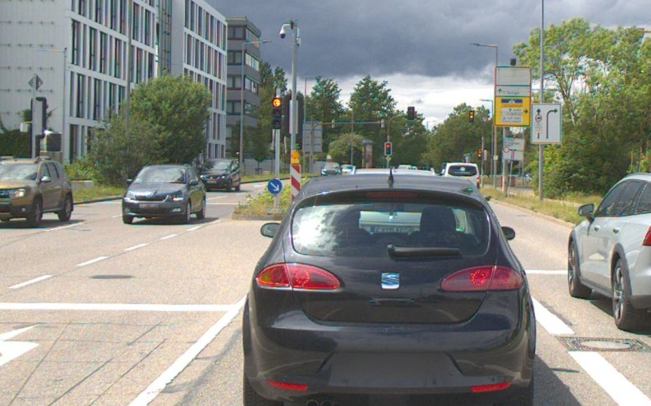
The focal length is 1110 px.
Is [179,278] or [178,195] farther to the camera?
[178,195]

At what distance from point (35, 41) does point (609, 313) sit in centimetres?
7180

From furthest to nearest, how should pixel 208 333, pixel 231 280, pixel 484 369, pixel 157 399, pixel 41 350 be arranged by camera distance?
pixel 231 280
pixel 208 333
pixel 41 350
pixel 157 399
pixel 484 369

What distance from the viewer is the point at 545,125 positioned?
4570cm

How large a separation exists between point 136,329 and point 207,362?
2.05 meters

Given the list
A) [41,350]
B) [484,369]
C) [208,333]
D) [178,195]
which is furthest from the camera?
[178,195]

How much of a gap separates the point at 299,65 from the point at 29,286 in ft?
83.5

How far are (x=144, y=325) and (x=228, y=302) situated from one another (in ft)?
6.06

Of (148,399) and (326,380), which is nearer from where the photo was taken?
(326,380)

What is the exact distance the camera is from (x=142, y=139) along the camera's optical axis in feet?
183

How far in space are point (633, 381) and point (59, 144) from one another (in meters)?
67.5

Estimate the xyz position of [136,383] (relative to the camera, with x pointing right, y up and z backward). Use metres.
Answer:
(-1.32, -1.20, -7.98)

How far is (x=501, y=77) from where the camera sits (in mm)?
66767

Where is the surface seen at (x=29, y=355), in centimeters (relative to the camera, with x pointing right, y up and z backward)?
(-235, -115, -914)

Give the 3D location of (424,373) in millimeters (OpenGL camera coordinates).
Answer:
(550, -898, -6169)

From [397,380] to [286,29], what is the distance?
33.8 meters

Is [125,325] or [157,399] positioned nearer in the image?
[157,399]

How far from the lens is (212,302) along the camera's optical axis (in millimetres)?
12570

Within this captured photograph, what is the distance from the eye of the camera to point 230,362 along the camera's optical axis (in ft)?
28.6

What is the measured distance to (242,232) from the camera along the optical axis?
25.6 m

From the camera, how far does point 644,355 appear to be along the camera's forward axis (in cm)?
901

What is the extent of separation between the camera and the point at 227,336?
1023 cm

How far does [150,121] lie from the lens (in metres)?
61.9
